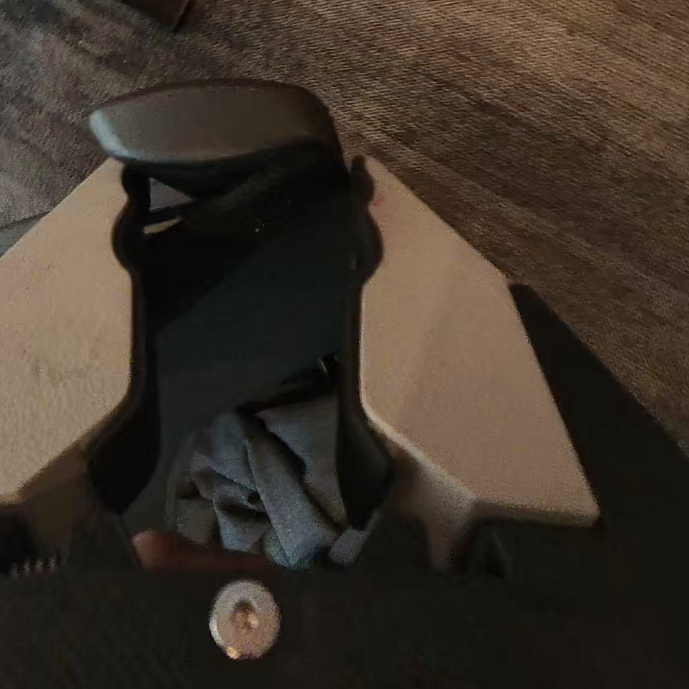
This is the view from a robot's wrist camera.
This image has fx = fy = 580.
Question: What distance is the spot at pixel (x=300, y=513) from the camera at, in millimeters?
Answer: 584 millimeters

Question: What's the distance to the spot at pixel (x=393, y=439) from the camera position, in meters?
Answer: 0.075 meters

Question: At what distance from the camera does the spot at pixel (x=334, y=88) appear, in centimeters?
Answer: 101.4 centimeters

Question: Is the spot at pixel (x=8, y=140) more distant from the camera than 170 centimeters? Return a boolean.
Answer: False

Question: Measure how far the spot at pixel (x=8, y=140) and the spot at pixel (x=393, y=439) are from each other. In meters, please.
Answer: 1.235 meters

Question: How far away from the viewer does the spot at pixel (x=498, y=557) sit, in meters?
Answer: 0.069 meters

